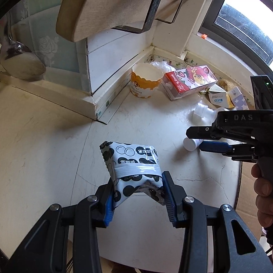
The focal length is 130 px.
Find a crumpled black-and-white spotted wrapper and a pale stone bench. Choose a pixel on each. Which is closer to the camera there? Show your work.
Crumpled black-and-white spotted wrapper: at (133, 168), depth ≈ 9.3 cm
Pale stone bench: at (34, 151), depth ≈ 15.8 cm
Comparison: 9.3 < 15.8
Closer to the camera: crumpled black-and-white spotted wrapper
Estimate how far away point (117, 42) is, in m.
0.15
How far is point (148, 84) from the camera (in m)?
0.20
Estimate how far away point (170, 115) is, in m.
0.23
